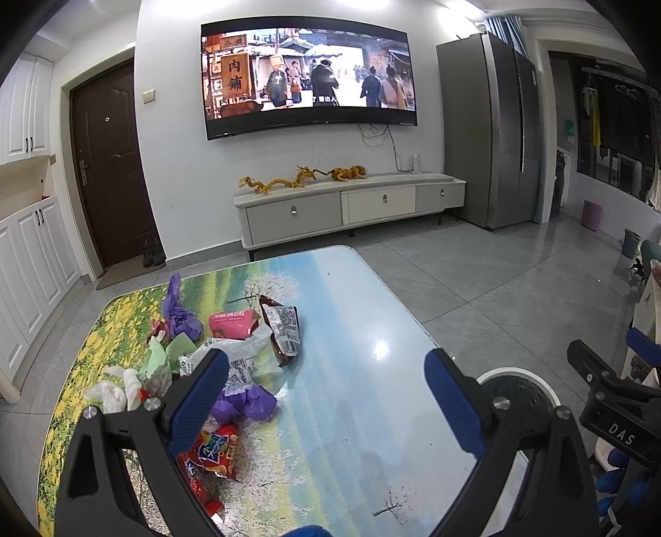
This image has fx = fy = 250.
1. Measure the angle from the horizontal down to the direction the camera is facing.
Around 29°
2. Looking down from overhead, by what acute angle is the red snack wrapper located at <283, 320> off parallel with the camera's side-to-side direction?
Around 67°
